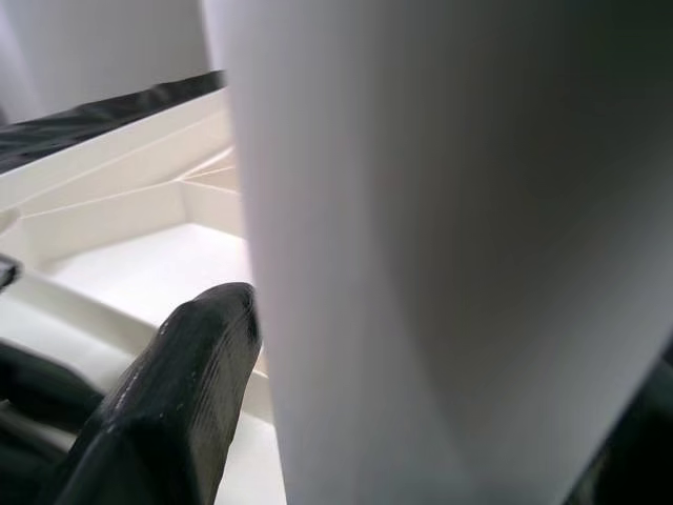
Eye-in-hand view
Of the two, the point at (97, 238) and the leg located at (421, 253), which is closest to the camera? Answer: The leg located at (421, 253)
Which is nearer to the camera, would you say: the point at (203, 374) or the point at (125, 236)? Answer: The point at (203, 374)
How far off is the point at (405, 158) from whoever took this picture? Report lengths in inches. Answer: About 1.8 inches
Give me the depth of the point at (623, 254). Report lengths in inches. Answer: About 2.0 inches
Under 0.9 inches from the camera, the point at (610, 80)? Answer: No
distance from camera to the point at (552, 91)? Report lengths in inches. Answer: About 1.6 inches
